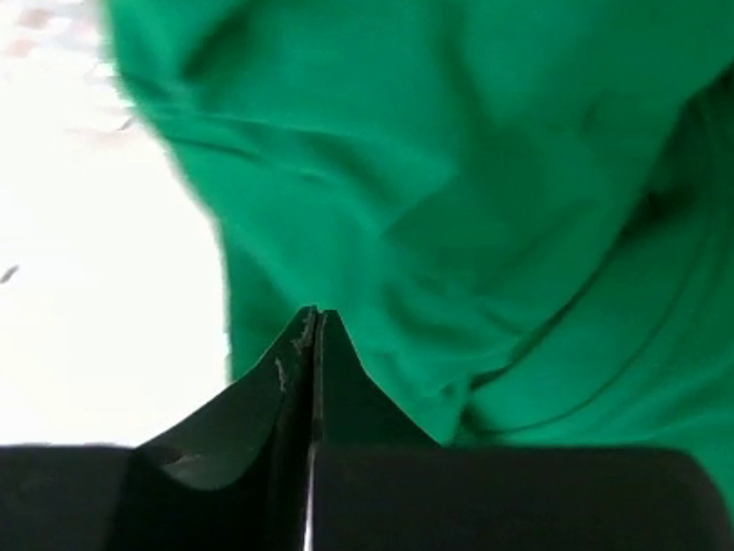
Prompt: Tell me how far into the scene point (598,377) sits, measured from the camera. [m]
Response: 0.157 meters

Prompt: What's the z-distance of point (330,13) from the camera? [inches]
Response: 5.0 inches

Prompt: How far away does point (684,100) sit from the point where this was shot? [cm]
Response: 12.0 centimeters

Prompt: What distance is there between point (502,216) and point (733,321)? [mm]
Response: 48 millimeters

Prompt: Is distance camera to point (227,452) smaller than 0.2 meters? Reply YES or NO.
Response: YES

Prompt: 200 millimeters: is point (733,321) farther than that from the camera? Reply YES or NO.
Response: NO

